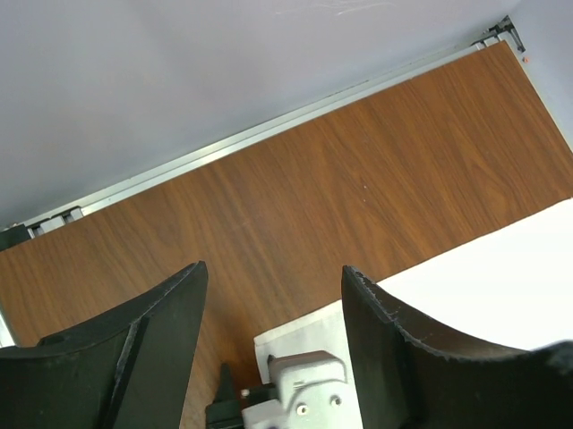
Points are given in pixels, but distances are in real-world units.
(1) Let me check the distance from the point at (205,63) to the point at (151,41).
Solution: Straight line: 5.8 centimetres.
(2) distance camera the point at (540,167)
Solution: Its depth is about 47.8 centimetres.
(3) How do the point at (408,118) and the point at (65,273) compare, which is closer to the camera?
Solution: Pretty sure it's the point at (65,273).
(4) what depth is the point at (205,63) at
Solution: The camera is 28.5 centimetres from the point at (205,63).
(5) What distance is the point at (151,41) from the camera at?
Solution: Roughly 23.3 centimetres.
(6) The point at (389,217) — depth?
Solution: Maybe 41.4 centimetres.
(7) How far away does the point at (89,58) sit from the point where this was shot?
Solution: The depth is 22.1 centimetres.
